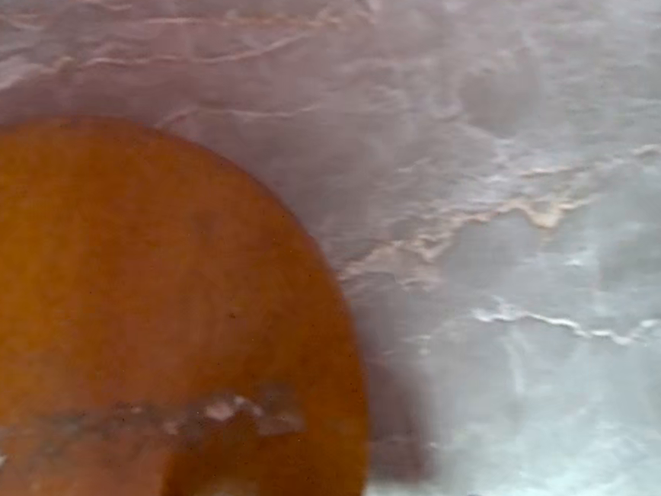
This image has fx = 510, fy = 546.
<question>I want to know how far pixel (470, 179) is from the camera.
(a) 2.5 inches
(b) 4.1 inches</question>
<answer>(b)</answer>
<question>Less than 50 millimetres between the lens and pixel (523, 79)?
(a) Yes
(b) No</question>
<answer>(b)</answer>
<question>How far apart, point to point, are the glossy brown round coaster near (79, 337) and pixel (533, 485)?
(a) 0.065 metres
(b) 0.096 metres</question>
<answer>(b)</answer>
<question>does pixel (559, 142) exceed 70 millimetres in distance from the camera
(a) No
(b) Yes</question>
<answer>(b)</answer>
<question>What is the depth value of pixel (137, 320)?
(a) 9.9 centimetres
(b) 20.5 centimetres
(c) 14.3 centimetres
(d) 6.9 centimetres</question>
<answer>(a)</answer>
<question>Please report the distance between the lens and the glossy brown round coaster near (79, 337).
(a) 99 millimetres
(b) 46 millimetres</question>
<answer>(a)</answer>
